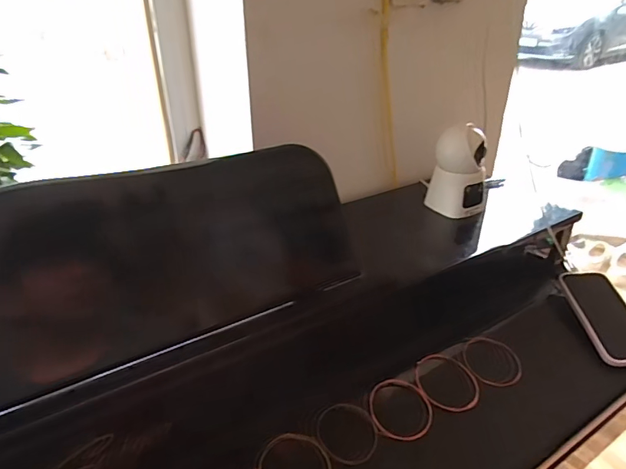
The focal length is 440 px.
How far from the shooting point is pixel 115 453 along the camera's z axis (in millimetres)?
393

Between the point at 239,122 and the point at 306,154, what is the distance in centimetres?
12.5

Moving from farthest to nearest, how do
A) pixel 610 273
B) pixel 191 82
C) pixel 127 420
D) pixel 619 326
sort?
pixel 610 273
pixel 191 82
pixel 619 326
pixel 127 420

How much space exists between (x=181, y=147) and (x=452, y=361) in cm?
54.4

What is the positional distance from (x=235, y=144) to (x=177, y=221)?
211mm

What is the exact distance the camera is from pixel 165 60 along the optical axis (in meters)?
0.700

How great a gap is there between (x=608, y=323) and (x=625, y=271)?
1.671 metres

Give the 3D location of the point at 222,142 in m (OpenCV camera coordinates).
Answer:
(-0.155, -0.158, 0.760)

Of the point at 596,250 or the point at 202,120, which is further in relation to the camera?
the point at 596,250

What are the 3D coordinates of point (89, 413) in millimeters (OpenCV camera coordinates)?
(-187, 150, 371)

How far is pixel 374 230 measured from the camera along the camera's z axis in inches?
30.72

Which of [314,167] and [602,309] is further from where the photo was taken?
[314,167]

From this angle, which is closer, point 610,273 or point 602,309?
point 602,309

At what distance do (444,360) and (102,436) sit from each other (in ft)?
1.272

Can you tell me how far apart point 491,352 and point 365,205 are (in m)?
0.323

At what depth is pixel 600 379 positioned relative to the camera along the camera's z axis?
55.9 cm

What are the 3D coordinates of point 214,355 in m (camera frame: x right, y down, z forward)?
(-0.100, 0.123, 0.451)

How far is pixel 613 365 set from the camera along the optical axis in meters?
0.566

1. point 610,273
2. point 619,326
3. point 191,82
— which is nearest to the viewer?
point 619,326

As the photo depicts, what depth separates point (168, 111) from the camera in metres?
0.736

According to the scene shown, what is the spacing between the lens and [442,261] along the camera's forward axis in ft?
2.316

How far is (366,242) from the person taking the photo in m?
0.781

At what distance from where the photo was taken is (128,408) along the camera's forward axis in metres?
0.391
